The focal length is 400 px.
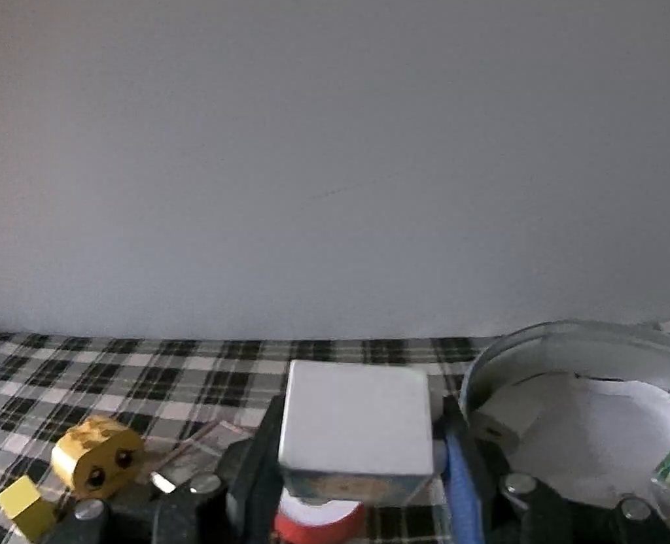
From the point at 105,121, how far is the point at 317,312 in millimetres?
291

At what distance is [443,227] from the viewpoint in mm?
362

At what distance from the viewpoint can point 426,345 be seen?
0.388m

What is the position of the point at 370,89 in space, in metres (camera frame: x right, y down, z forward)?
(0.028, -0.158, 0.321)

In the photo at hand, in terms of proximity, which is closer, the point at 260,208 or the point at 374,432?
the point at 374,432

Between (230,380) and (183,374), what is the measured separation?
48 mm

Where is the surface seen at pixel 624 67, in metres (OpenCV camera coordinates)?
(0.288, -0.220, 0.292)

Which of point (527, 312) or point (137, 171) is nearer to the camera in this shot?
point (137, 171)

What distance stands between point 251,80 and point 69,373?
33.1 cm

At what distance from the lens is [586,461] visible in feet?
0.703

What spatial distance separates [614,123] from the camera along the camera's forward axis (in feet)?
1.035

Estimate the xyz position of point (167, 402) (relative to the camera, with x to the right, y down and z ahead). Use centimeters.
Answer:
(-14.2, 10.6, 30.3)

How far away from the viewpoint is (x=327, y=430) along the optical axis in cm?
9.3

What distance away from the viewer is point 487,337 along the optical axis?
39.9 centimetres

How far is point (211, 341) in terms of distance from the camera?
1.311 feet

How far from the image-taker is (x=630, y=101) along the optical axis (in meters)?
0.305

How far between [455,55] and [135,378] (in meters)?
0.410

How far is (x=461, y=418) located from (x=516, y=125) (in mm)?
317

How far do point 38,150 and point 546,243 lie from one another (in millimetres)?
550

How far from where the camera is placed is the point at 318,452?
89 mm
